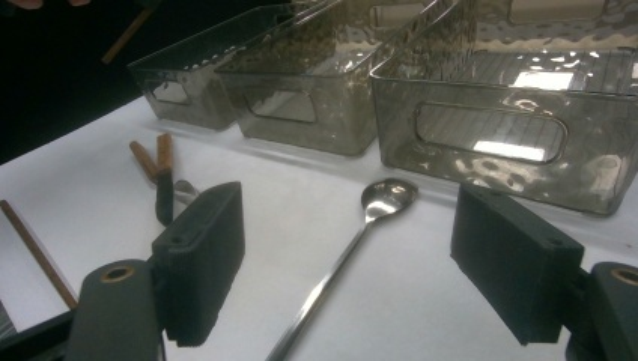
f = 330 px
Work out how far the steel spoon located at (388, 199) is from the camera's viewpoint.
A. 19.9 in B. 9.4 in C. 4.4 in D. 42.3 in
B
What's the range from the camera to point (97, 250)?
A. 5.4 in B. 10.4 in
B
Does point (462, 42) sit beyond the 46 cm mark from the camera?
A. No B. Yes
A
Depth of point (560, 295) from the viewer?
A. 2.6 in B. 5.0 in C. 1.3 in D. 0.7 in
A
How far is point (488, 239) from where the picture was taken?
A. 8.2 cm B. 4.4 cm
A
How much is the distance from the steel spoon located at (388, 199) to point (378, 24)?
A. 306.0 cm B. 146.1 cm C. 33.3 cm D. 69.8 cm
C
